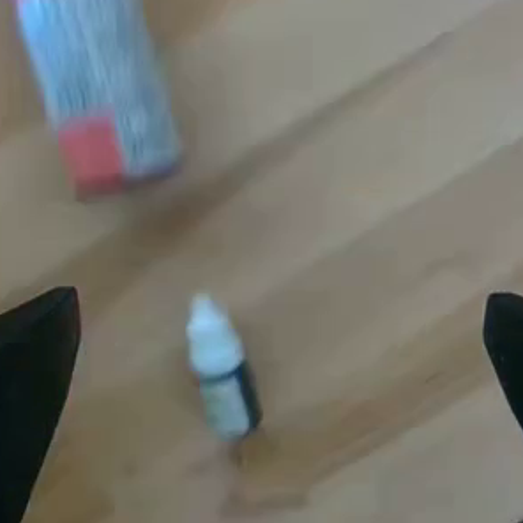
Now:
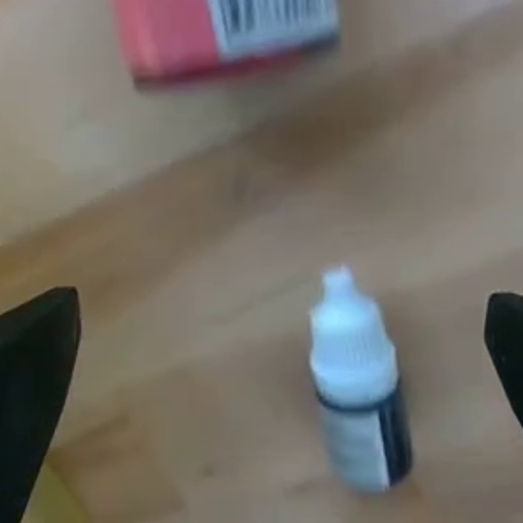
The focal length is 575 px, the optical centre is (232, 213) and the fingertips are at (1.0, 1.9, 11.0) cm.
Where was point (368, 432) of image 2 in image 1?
[231, 391]
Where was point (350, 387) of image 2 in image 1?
[216, 362]
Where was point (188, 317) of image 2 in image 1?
[105, 348]
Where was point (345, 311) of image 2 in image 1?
[207, 316]
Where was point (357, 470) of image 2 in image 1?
[227, 421]
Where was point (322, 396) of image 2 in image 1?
[198, 378]
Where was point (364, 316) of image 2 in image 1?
[220, 318]
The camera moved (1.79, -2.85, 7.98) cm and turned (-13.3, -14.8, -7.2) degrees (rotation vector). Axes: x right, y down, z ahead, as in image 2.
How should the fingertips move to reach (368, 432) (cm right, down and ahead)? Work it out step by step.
Same point in image 1: (231, 391)
Lens distortion: small
Without the rotation = (231, 391) rotated by (13.3, 14.8, 7.2) degrees = (366, 263)
Disparity in y = 263 - 432 = -169 px
Pixels from centre = 263 - 213 = 50 px
Depth = (focal length * move down - pixels from centre * move ahead) / disparity = (575 * (-2.85) - 50 * 7.98) / (-169) = (-1638.75 - 399) / (-169) = -2037.75 / (-169) = 12.1 cm
Right of the camera = (x - centre x) * depth / focal length = (368 - 232) * 12.1 / 575 = 2.9 cm
Down from the camera = (y - centre y) * depth / focal length = (432 - 213) * 12.1 / 575 = 4.6 cm
From the fingertips = (right, down, depth) - fingertips = (2.9, 4.6, 12.1) - (1.0, 1.9, 11.0) = (1.9, 2.7, 1.1) cm
Is that point where the fingertips would close? no
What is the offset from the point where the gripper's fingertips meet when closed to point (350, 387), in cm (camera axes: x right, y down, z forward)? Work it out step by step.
Same point in image 1: (216, 362)
Lens distortion: small
Without the rotation = (216, 362) rotated by (13.3, 14.8, 7.2) degrees = (355, 233)
Disparity in y = 233 - 387 = -154 px
Pixels from centre = 233 - 213 = 20 px
Depth = (focal length * move down - pixels from centre * move ahead) / disparity = (575 * (-2.85) - 20 * 7.98) / (-154) = (-1638.75 - 159.6) / (-154) = -1798.35 / (-154) = 11.7 cm
Right of the camera = (x - centre x) * depth / focal length = (350 - 232) * 11.7 / 575 = 2.4 cm
Down from the camera = (y - centre y) * depth / focal length = (387 - 213) * 11.7 / 575 = 3.5 cm
From the fingertips = (right, down, depth) - fingertips = (2.4, 3.5, 11.7) - (1.0, 1.9, 11.0) = (1.4, 1.6, 0.7) cm
Is that point where the fingertips would close? no
